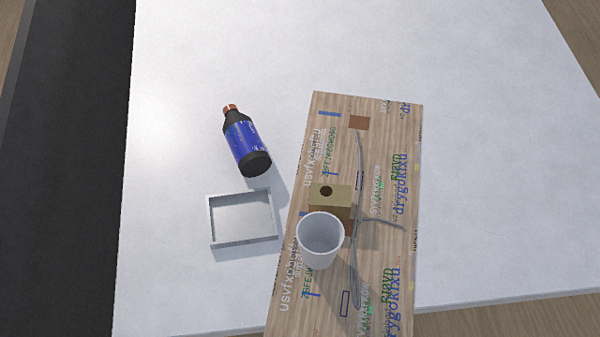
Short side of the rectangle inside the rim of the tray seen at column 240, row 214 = 3.5 in
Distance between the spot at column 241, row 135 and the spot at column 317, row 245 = 9.8 in
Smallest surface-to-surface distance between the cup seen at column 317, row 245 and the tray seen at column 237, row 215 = 1.8 in
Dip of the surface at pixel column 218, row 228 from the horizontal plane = 0 degrees
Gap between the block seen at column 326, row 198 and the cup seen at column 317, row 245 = 1.5 in
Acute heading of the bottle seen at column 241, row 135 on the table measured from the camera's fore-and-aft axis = 24 degrees
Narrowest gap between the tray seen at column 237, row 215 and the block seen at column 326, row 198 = 2.3 in
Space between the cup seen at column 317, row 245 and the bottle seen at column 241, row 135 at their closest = 6.3 in
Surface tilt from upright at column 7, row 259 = 0 degrees
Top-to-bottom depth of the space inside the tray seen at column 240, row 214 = 0.5 in
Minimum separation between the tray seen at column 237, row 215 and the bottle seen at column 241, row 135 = 1.2 in
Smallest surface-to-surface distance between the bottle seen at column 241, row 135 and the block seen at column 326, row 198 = 3.5 in
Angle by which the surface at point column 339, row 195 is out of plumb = 90 degrees
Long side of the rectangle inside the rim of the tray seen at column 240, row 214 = 4.2 in
